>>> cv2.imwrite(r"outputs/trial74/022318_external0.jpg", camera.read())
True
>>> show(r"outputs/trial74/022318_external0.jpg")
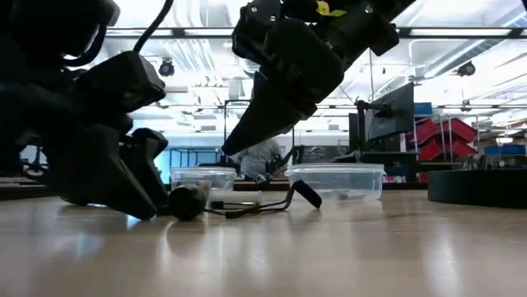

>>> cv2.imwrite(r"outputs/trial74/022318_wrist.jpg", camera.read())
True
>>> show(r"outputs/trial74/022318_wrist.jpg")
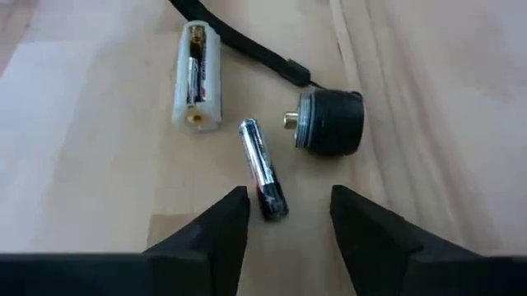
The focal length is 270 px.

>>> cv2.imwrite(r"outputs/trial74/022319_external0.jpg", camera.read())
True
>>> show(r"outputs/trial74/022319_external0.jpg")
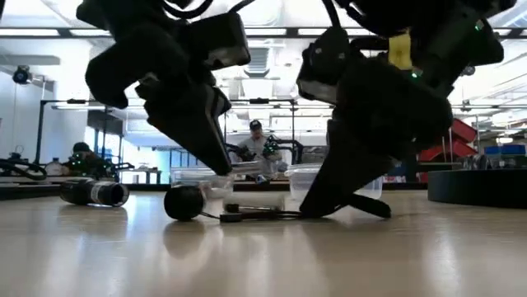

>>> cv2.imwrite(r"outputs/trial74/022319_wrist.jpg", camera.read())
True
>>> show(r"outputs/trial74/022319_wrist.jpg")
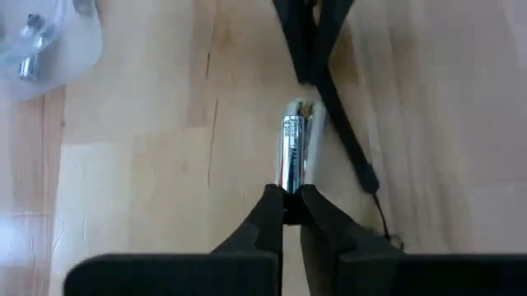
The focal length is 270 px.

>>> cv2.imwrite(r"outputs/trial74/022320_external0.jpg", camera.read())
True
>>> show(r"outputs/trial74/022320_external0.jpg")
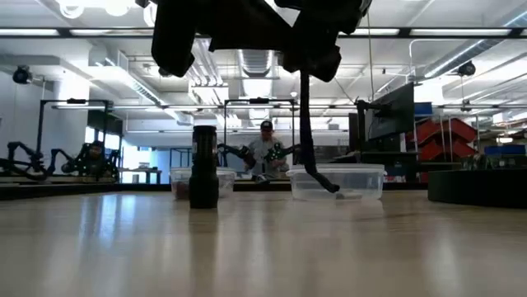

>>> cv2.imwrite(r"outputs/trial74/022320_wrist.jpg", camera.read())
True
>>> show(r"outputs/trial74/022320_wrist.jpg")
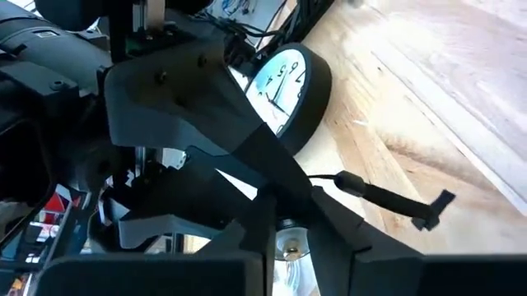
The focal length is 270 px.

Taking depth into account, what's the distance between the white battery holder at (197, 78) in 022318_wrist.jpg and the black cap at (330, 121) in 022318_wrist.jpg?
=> 61 millimetres
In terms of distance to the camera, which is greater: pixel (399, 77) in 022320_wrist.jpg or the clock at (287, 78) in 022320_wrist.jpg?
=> the clock at (287, 78) in 022320_wrist.jpg
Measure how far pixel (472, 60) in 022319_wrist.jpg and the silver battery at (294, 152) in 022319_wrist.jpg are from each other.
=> 136 millimetres
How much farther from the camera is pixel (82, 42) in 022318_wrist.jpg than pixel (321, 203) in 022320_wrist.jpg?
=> 55 millimetres
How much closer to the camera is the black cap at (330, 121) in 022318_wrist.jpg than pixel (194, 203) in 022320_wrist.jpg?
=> 37 millimetres
